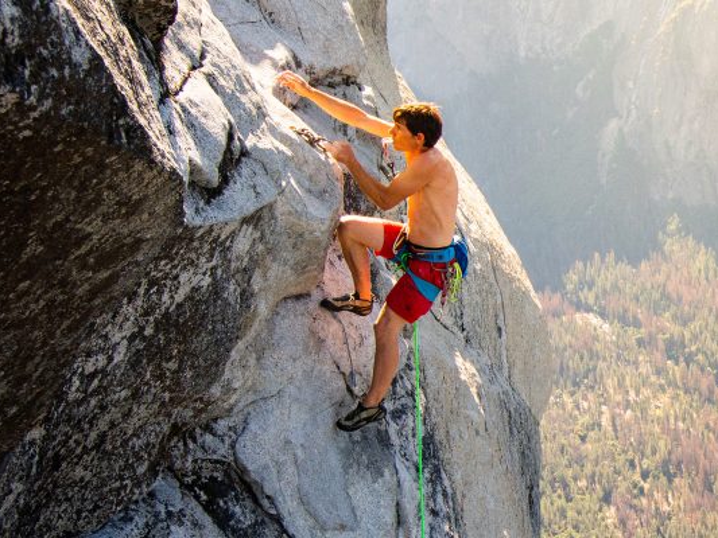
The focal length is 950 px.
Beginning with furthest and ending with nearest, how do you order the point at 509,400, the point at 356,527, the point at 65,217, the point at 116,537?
the point at 509,400 → the point at 356,527 → the point at 116,537 → the point at 65,217

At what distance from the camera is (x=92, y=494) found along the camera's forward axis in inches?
291

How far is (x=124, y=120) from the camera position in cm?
573

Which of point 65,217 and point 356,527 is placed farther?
point 356,527

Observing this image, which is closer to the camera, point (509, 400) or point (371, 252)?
point (371, 252)

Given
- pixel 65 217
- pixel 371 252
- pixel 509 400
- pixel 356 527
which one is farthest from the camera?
pixel 509 400

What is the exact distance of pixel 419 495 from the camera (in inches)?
384

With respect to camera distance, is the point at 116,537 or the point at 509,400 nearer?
the point at 116,537

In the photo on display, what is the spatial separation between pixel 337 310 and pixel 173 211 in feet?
10.9

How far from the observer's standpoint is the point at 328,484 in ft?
29.1

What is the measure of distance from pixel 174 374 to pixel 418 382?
3321 mm

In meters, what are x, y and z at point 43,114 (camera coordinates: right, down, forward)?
(-1.70, -0.83, 5.12)

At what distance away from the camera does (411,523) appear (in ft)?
31.1

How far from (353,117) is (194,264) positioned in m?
3.34

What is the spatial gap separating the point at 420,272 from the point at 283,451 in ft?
6.99

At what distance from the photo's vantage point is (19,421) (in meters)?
6.39

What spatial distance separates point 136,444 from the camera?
7662 millimetres

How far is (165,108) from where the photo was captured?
6819 mm

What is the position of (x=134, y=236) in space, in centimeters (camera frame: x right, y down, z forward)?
(-151, -22, 637)

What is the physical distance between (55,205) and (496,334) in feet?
32.9

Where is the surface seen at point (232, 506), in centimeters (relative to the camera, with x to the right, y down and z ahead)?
(-109, 204, 815)

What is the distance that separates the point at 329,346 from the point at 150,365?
8.13ft

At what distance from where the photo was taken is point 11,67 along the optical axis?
4931 mm
